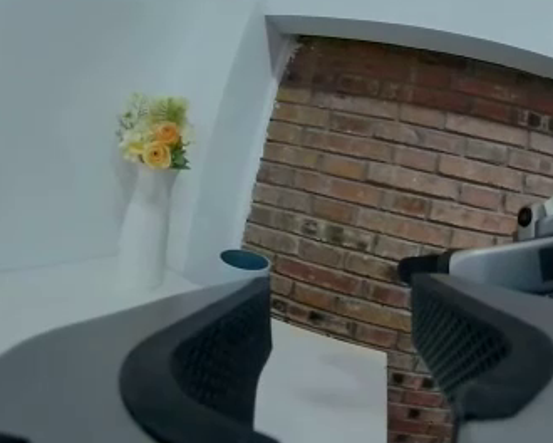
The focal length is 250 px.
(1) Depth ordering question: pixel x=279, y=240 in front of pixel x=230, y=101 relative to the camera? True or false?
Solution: False
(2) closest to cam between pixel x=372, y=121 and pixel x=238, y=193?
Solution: The closer one is pixel x=372, y=121.
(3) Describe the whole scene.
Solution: Two dark gripper fingers with textured inner pads fill the lower part of the view. Beyond them, a cup with a dark blue inside and a white vase of yellow and orange flowers stand on a white surface. A brick wall framed by white is behind, and part of a silver and black device shows at the right edge.
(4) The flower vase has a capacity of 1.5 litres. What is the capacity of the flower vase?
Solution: 1.5 litres
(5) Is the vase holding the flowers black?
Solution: No, the vase is white.
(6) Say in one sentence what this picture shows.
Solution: A robot gripper's dark fingers reach toward a white surface holding a cup and a vase of flowers, with a brick wall behind.
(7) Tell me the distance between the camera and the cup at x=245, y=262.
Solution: 42.1 cm.
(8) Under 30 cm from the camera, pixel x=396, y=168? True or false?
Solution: False
